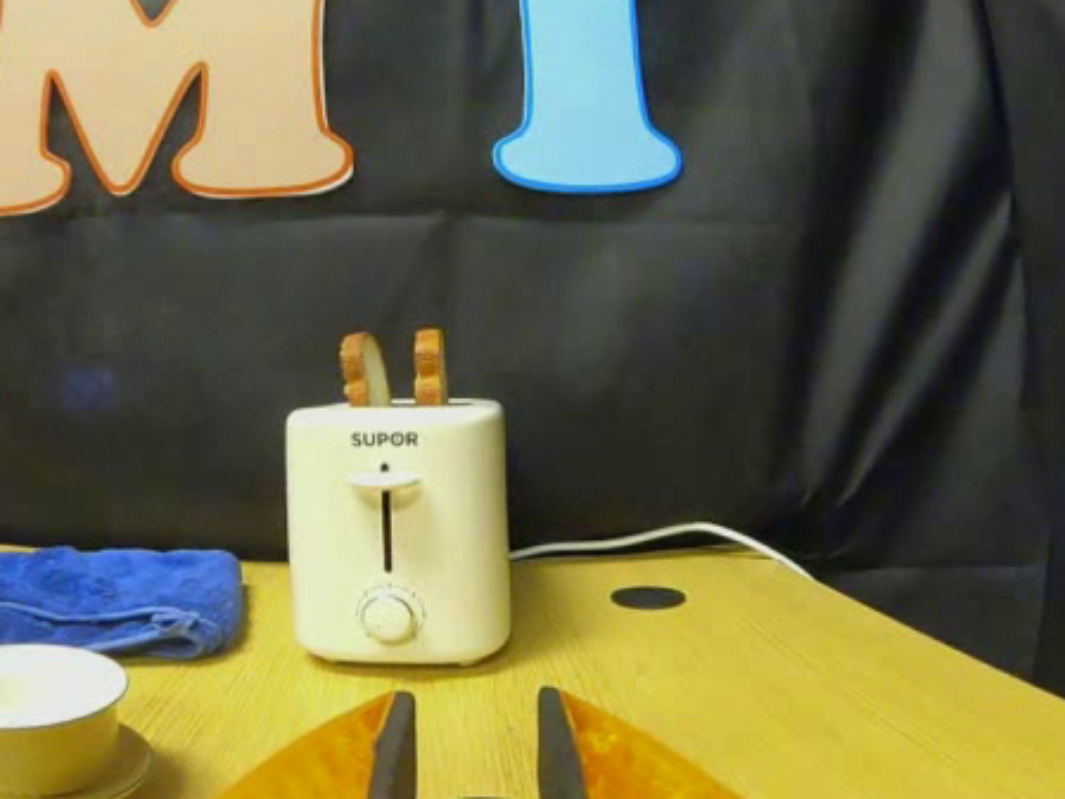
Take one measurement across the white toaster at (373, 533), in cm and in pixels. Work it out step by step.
Actual span ≈ 12.9 cm
Edge pixels: (288, 536), (506, 529)
Span in pixels = √((506 − 288)² + (536 − 529)²) = 218 px
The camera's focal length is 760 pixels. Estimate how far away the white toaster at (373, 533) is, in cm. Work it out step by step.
Depth = focal length × actual span / span in pixels = 760 × 12.9 / 218 = 45.0 cm
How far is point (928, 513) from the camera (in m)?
0.66
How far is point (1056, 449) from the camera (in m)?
0.56
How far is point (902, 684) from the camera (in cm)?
34.0
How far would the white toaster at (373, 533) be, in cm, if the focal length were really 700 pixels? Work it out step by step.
Depth = focal length × actual span / span in pixels = 700 × 12.9 / 218 = 41.4 cm
